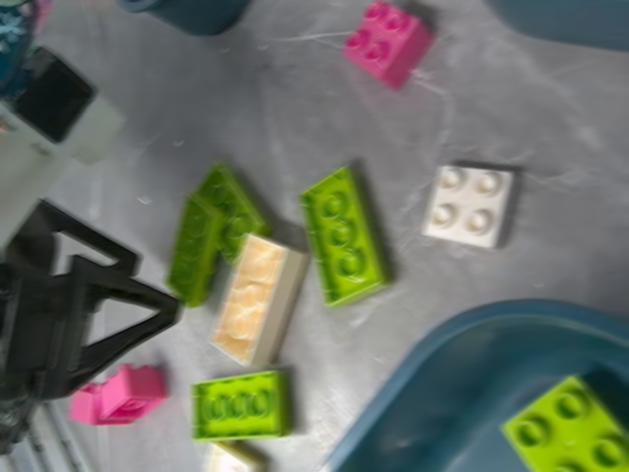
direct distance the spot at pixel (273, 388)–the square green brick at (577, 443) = 139 millimeters
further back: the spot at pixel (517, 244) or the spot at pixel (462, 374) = the spot at pixel (517, 244)
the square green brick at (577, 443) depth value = 188 millimeters
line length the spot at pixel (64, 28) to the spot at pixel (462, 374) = 569 millimeters
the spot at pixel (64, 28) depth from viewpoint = 560 millimeters
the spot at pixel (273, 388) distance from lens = 274 millimeters
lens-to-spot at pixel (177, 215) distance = 368 millimeters
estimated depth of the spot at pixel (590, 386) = 198 millimeters
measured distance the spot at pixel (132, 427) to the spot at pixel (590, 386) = 281 millimeters
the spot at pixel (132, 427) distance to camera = 350 millimeters
